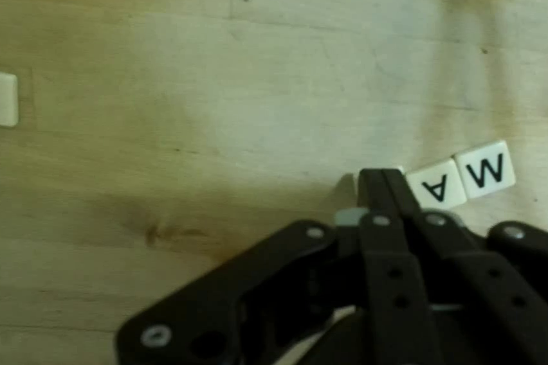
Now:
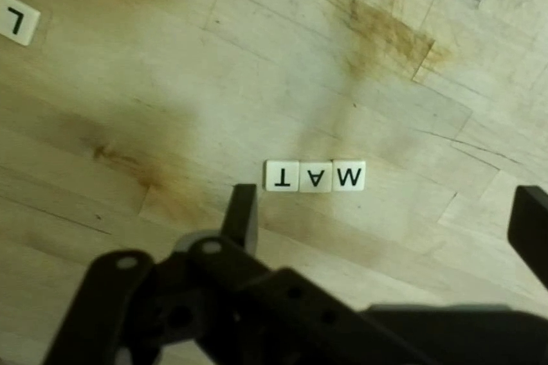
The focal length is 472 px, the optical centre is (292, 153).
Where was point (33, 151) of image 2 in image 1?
[72, 259]
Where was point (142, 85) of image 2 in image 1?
[176, 127]
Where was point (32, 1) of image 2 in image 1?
[0, 64]
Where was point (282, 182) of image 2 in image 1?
hidden
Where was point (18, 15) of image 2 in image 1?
out of view
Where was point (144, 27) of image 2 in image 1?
[151, 46]
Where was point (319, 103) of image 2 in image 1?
[430, 67]
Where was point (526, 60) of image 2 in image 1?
out of view
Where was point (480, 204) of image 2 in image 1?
out of view
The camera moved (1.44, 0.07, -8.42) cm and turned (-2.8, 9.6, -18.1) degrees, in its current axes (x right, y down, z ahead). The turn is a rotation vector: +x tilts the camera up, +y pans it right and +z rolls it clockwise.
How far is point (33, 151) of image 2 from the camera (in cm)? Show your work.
Match in image 1: (72, 259)
Lens distortion: small
With the camera's turn undone = (72, 259) rotated by (2.8, -9.6, 18.1) degrees = (-52, 151)
Parallax in x = -52 - 33 = -85 px
Pixels from centre = -52 - 292 = -344 px
Depth = (focal length * move right - pixels from centre * move ahead) / parallax = (472 * 1.44 - (-344) * (-8.42)) / (-85) = (679.68 - 2896.48) / (-85) = -2216.8 / (-85) = 26.1 cm
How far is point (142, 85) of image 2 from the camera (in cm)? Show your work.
Match in image 1: (176, 127)
Lens distortion: small
With the camera's turn undone = (176, 127) rotated by (2.8, -9.6, 18.1) degrees = (107, 52)
Parallax in x = 107 - 142 = -35 px
Pixels from centre = 107 - 292 = -185 px
Depth = (focal length * move right - pixels from centre * move ahead) / parallax = (472 * 1.44 - (-185) * (-8.42)) / (-35) = (679.68 - 1557.7) / (-35) = -878.02 / (-35) = 25.1 cm
